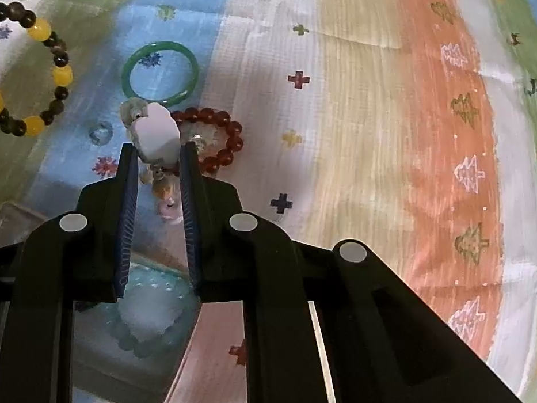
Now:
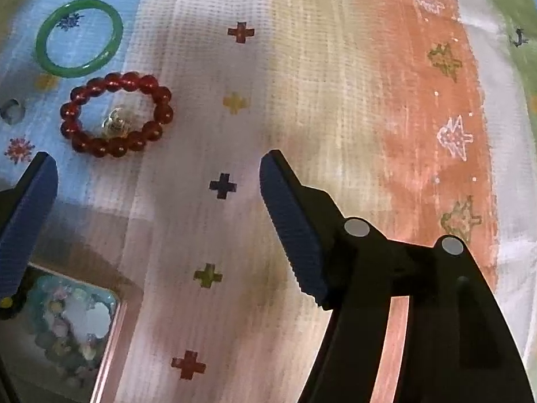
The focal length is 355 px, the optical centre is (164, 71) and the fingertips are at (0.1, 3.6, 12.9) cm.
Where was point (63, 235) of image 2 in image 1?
[144, 241]
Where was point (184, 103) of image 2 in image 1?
[251, 136]
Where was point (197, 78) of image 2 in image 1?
[261, 116]
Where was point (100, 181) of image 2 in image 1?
[178, 197]
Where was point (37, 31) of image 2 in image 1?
[121, 66]
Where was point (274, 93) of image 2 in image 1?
[323, 132]
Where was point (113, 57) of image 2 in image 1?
[190, 94]
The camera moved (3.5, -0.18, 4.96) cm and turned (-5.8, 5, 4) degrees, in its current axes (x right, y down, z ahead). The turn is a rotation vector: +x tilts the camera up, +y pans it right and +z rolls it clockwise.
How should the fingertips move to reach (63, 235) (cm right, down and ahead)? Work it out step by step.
Same point in image 1: (144, 241)
Lens distortion: too large to triangulate
Estimated depth ~ 20.5 cm
Right of the camera ~ -6.5 cm
Down from the camera ~ 10.5 cm
From the fingertips = (right, down, depth) - fingertips = (-6.5, 10.5, 20.5) - (0.1, 3.6, 12.9) = (-6.6, 6.9, 7.6) cm
Between the fingers? no
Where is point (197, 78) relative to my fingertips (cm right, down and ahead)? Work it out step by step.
Same point in image 1: (261, 116)
Lens distortion: too large to triangulate
Estimated depth ~ 24.9 cm
Right of the camera = (x - centre x) * depth / focal length = (197 - 164) * 24.9 / 355 = 2.3 cm
Down from the camera = (y - centre y) * depth / focal length = (78 - 71) * 24.9 / 355 = 0.5 cm
From the fingertips = (right, down, depth) - fingertips = (2.3, 0.5, 24.9) - (0.1, 3.6, 12.9) = (2.2, -3.1, 12.0) cm
Between the fingers? no
